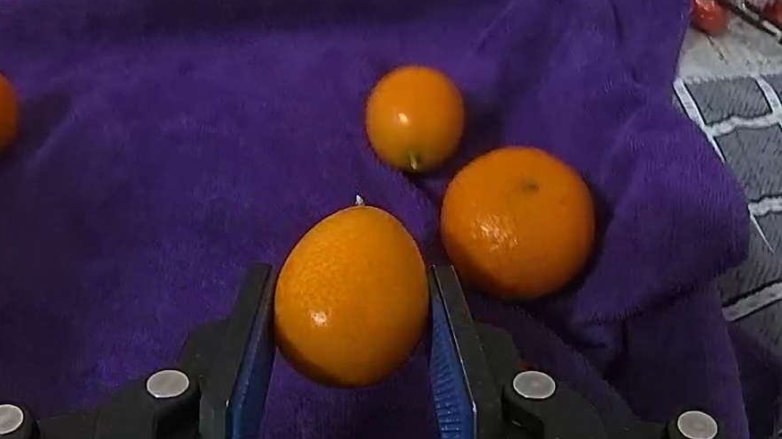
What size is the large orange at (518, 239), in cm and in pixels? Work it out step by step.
Physical span: about 3.9 cm
Opposite edges: (518, 147), (518, 299)
Span in pixels = 299 - 147 = 152 px
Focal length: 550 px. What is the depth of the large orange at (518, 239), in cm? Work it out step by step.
Depth = focal length * physical span / span in pixels = 550 * 3.9 / 152 = 14.1 cm
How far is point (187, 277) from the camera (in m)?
0.156
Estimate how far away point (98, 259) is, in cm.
16.3
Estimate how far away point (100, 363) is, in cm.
13.7
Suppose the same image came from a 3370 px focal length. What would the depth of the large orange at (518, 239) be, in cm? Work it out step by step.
Depth = focal length * physical span / span in pixels = 3370 * 3.9 / 152 = 86.5 cm
